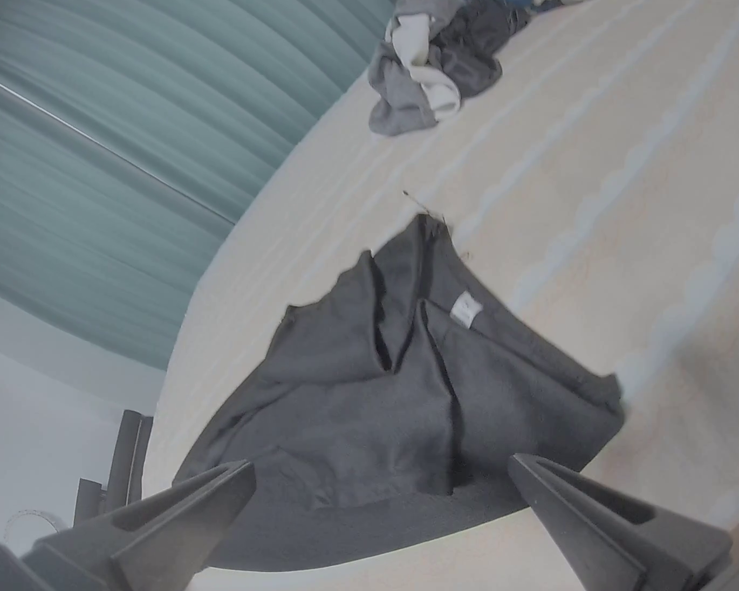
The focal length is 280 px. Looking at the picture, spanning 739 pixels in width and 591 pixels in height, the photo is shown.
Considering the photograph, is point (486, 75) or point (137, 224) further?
point (137, 224)

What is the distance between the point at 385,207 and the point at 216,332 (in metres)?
0.527

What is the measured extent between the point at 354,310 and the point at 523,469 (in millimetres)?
177

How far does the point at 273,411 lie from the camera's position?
0.878 feet

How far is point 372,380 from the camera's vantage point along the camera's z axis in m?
0.195

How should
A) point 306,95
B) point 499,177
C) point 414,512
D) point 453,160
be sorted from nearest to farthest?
point 414,512 < point 499,177 < point 453,160 < point 306,95

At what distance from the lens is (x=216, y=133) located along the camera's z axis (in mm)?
1301

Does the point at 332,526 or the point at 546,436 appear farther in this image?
the point at 332,526

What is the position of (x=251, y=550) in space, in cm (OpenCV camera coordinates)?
(-11.3, 23.3, 18.6)

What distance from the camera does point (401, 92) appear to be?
0.338 meters

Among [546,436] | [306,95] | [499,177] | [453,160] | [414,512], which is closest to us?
[546,436]

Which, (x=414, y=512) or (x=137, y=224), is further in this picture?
(x=137, y=224)

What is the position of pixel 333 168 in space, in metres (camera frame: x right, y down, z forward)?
(-0.073, -0.256, 0.542)

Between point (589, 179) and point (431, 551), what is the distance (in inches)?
9.68

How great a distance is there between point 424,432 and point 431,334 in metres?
0.063

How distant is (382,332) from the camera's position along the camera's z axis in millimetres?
203

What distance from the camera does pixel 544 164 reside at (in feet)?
0.601

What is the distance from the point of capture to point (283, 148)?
1.445m

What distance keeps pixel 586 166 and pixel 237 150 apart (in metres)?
1.670

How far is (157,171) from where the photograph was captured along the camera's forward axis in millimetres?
1312

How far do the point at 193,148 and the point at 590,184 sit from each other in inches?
69.68

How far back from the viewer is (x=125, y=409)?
1676 millimetres

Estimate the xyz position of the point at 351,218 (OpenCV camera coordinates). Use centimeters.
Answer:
(-2.3, -10.1, 36.2)
